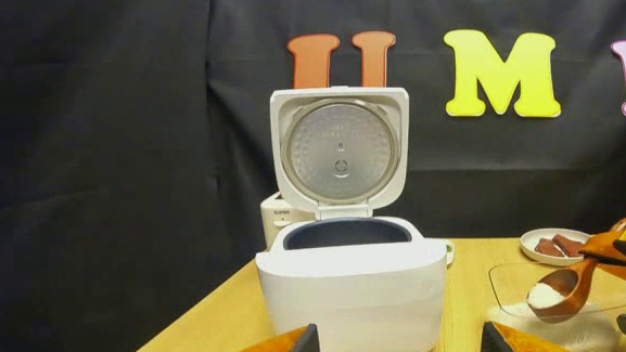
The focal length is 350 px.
Which has the lower depth value, the point at 306,208 or the point at 382,43? the point at 306,208
Which has the lower depth value, the point at 435,188 or the spoon at 565,292? the spoon at 565,292
Which has the lower depth value, the point at 331,343 or the point at 149,171? the point at 331,343
Estimate the real-world distance between the spoon at 565,292 and the point at 331,343. Spell it out. twenty-eight centimetres
Tell me if the point at 523,14 is nearer to the camera than 59 centimetres. Reply YES or NO. NO
How far into the scene is the point at 167,274, counting from the camera? Spell it out. ninety-one centimetres
Tell me the distance between the point at 382,43 and the point at 167,274. Spell it out. ninety-seven centimetres
How far are the point at 149,171 and the point at 523,14 from each other? Spell it out. one hundred twenty centimetres
